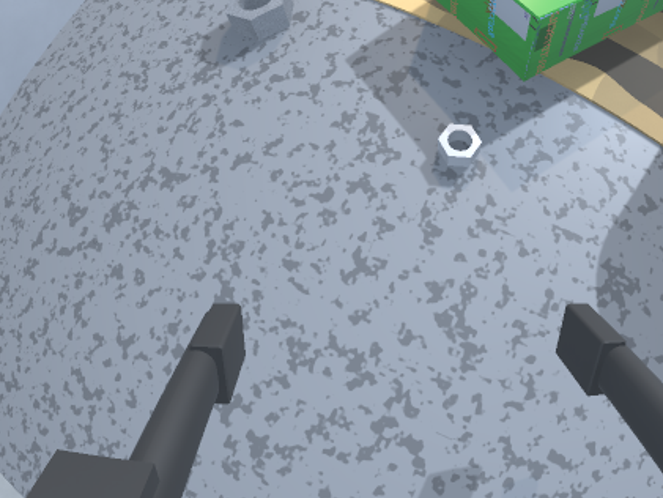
How far away from the viewer does the spot at (174,172) sit (millimetres)? No need to be exact. 222
What depth does the camera see the nut at pixel (463,136) at (millimetres)? No need to be exact. 195
From the camera, how far is the spot at (547,402) (millimetres)? No need to be exact. 158
